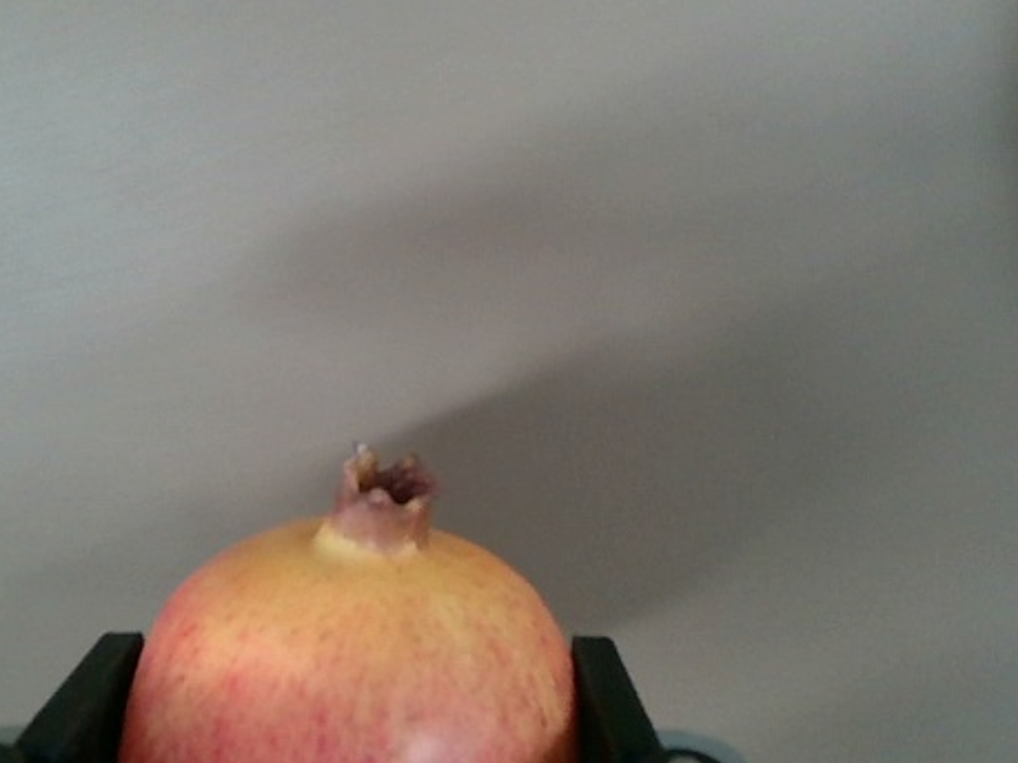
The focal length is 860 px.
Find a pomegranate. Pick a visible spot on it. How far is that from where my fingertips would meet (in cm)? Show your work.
Where the fingertips would meet: at (364, 668), depth ≈ 16.4 cm
Pomegranate: at (353, 695), depth ≈ 11.0 cm
Ahead = object depth − fingertip depth = 11.0 − 16.4 = -5.4 cm
Right of the fingertips ≈ 0.2 cm
Down from the fingertips ≈ -1.6 cm
Distance = √(ahead² + right² + down²) = √((-5.4)² + 0.2² + (-1.6)²) = 5.6 cm
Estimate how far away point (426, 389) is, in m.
0.23
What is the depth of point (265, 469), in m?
0.24
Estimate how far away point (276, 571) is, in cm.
12.7
